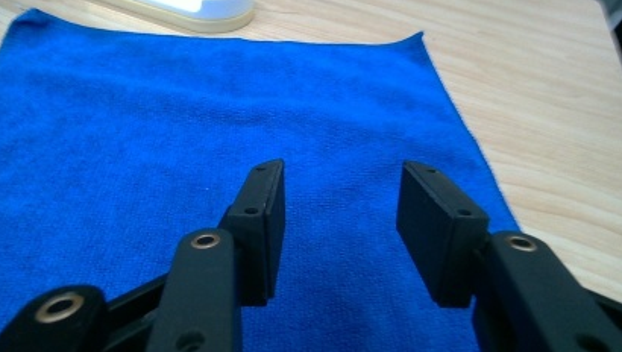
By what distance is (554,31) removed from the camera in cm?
31.4

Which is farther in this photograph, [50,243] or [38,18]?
[38,18]

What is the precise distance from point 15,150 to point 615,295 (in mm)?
306

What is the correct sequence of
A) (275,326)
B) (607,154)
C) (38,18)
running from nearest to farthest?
(275,326) → (607,154) → (38,18)

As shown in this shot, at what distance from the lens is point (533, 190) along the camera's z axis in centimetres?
18.4

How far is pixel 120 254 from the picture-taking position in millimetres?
146

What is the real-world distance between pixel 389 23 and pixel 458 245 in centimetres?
27.2

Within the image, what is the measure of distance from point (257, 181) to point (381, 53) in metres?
0.20

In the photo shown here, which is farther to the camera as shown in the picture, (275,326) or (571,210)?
(571,210)

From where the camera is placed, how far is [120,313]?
0.07m

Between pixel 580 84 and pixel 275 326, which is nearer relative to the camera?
pixel 275 326

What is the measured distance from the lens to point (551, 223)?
0.17 meters

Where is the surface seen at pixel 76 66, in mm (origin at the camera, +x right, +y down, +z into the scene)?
(-156, -73, 219)

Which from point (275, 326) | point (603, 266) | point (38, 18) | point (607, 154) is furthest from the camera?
point (38, 18)

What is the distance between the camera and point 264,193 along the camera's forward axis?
87 millimetres

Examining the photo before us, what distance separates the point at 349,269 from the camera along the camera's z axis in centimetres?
14.8

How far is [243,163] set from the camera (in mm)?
181

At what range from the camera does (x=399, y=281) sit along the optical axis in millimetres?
146

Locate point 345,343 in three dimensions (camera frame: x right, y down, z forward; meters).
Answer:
(0.014, 0.067, 0.131)

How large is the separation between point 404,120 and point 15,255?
0.692ft

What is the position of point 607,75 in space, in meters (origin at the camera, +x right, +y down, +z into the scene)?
(0.246, -0.084, 0.269)

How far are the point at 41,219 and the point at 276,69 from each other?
163mm

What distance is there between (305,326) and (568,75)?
0.29 meters
